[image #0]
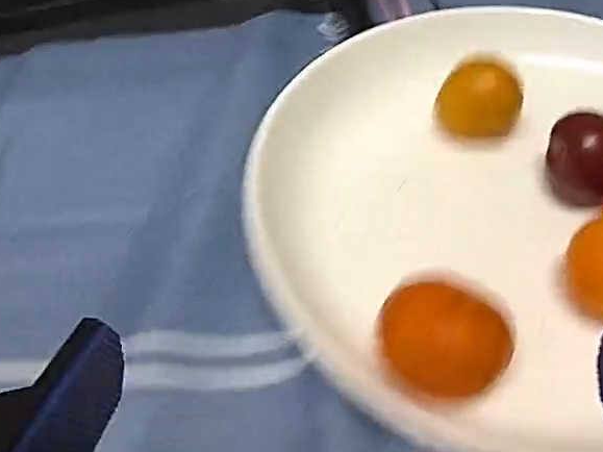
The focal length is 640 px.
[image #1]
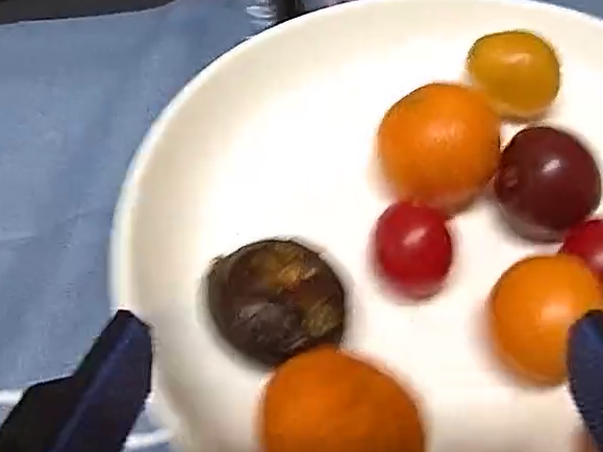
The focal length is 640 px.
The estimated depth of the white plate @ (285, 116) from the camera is 0.258m.
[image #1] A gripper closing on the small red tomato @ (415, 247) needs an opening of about 0.027m.
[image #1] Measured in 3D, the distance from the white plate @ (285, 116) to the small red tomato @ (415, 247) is 0.089m.
